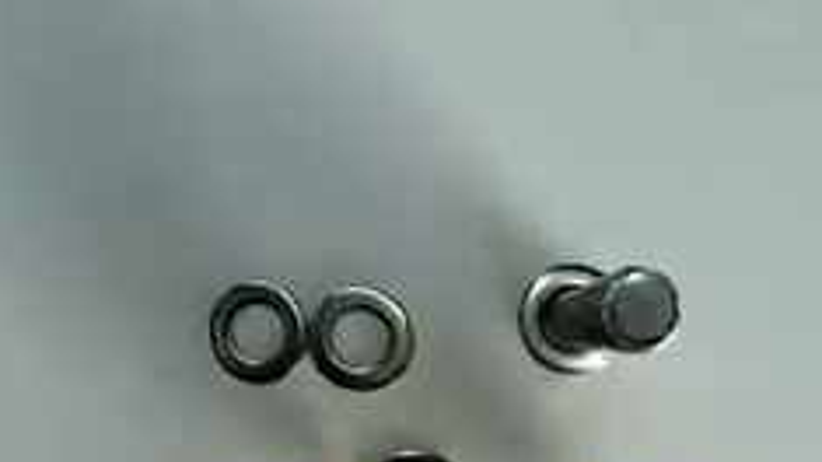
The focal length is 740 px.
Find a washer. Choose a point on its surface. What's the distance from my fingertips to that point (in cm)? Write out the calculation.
Where the fingertips would meet: pixel (491, 460), depth ≈ 12.8 cm
Washer: pixel (351, 302), depth ≈ 13.6 cm
Forward = object depth - fingertip depth = 13.6 - 12.8 = 0.8 cm
Right of the fingertips ≈ -2.6 cm
Down from the fingertips ≈ -2.8 cm
Straight-line distance = sqrt(forward^2 + right^2 + down^2) = sqrt(0.8^2 + (-2.6)^2 + (-2.8)^2) = 3.9 cm
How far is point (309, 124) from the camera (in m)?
0.15
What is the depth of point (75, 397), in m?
0.14
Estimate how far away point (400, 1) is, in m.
0.15
